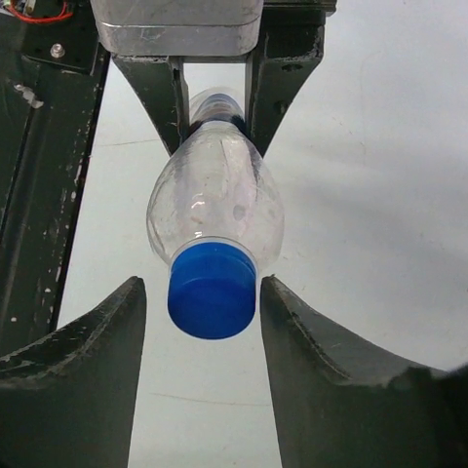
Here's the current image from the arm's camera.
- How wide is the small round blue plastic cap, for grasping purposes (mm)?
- Approximately 27 mm.
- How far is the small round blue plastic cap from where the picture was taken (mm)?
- Approximately 130 mm.
